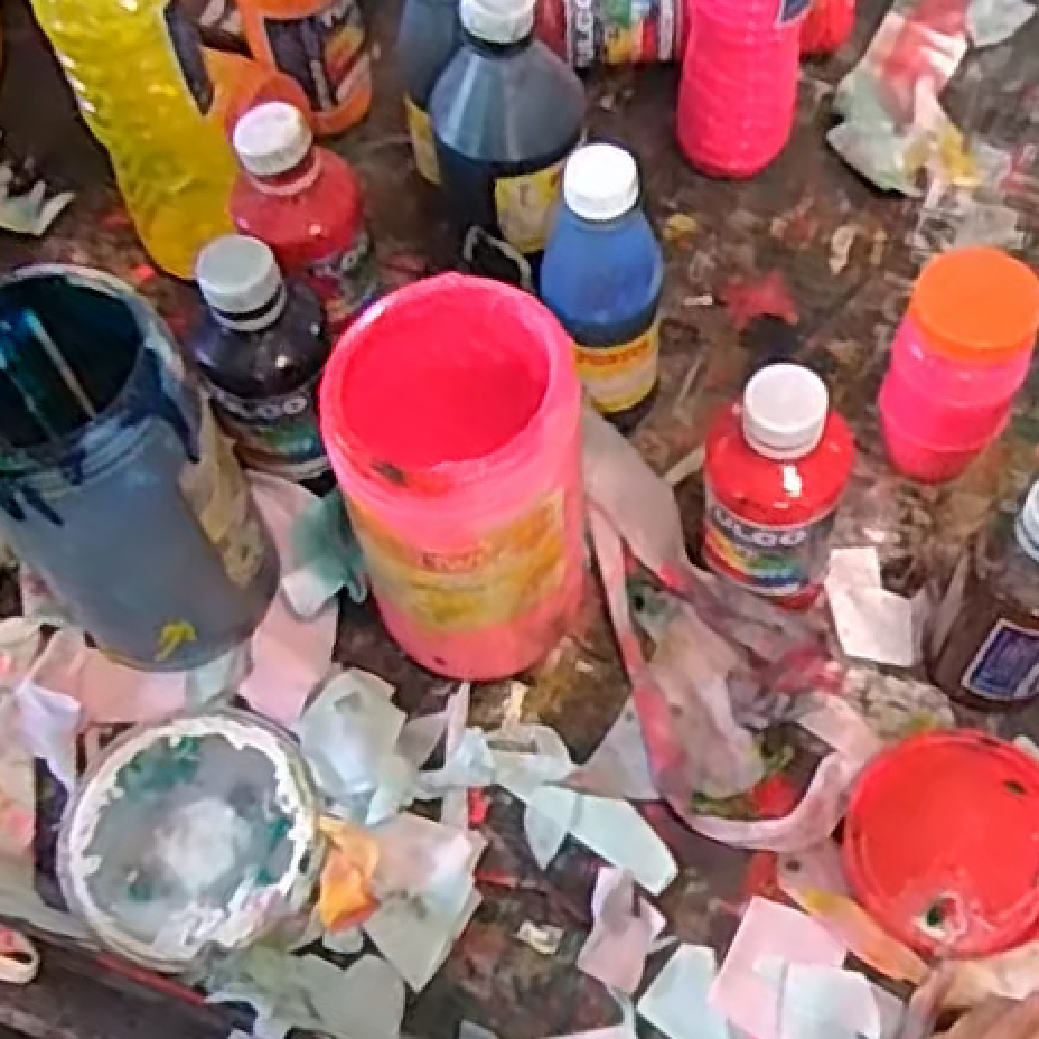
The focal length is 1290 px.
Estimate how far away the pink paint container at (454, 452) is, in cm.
53.5
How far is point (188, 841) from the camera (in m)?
0.558
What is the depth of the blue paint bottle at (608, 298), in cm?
59.4
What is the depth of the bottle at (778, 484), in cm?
56.0
